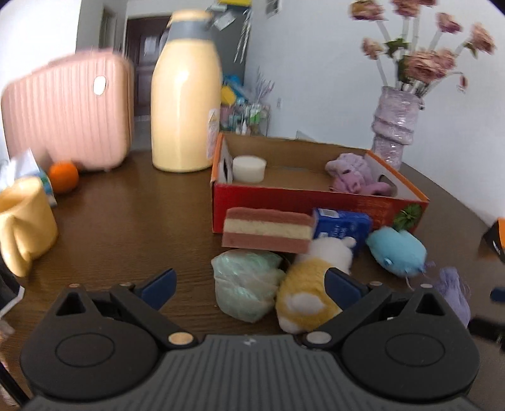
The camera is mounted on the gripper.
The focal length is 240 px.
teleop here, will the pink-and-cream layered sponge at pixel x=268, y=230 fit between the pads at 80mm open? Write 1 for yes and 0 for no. 1
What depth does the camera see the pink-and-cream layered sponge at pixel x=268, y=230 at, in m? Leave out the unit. 0.183
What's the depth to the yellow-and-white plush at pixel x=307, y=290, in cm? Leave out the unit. 16.5
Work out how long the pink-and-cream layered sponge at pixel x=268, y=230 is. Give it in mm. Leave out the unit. 71
